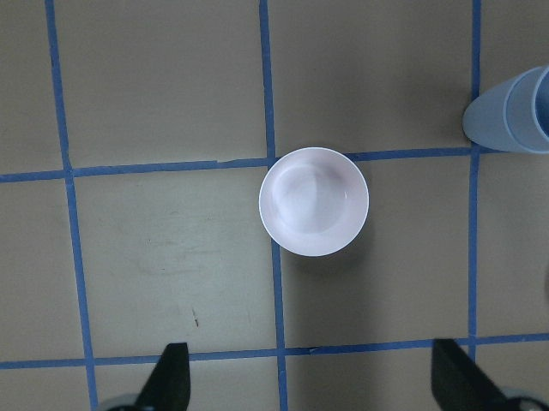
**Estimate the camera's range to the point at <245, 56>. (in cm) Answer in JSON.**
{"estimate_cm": 45.2}

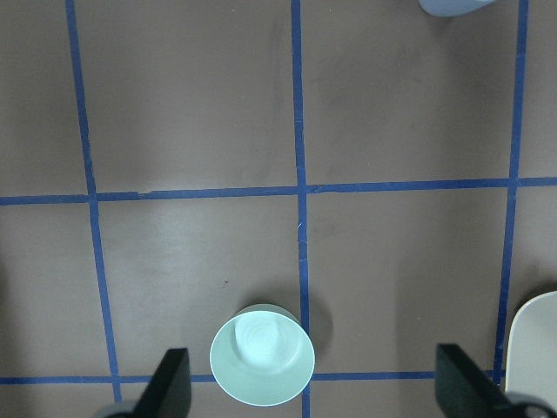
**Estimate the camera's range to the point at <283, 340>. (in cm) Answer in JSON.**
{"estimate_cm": 49.9}

